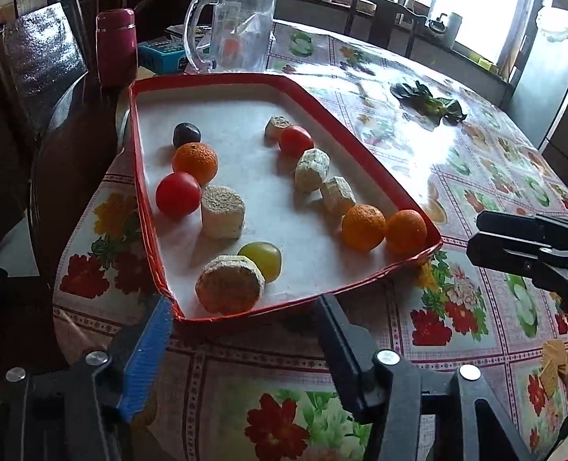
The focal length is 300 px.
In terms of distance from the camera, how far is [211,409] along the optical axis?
0.137 metres

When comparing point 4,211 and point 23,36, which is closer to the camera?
point 23,36

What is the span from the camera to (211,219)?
0.595ft

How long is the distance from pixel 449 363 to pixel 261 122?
29.7cm

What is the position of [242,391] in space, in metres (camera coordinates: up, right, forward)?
(-0.087, -0.020, 0.143)

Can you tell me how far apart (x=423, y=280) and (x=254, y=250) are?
0.475 feet

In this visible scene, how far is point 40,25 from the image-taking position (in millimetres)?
338

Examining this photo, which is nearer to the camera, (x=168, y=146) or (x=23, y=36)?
(x=168, y=146)

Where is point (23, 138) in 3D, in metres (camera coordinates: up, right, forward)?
(0.193, -0.530, 0.411)

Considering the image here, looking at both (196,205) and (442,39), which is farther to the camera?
(442,39)

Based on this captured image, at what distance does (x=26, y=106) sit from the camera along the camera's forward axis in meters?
0.405

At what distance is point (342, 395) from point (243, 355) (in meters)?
0.088

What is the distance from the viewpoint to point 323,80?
45.4cm

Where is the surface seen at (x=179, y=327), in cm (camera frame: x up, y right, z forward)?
(-4.9, -5.2, 13.7)

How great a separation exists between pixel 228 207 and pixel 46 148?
0.919 ft

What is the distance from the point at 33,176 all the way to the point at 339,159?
338 millimetres

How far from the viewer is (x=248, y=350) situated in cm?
15.6

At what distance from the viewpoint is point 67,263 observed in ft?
0.547

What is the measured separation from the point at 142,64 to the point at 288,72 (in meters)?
0.245

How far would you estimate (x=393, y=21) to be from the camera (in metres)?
1.232

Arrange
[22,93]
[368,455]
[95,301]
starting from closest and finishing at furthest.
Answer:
[368,455] < [95,301] < [22,93]

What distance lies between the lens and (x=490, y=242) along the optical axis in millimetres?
132

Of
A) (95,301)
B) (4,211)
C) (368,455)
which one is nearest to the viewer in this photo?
(368,455)
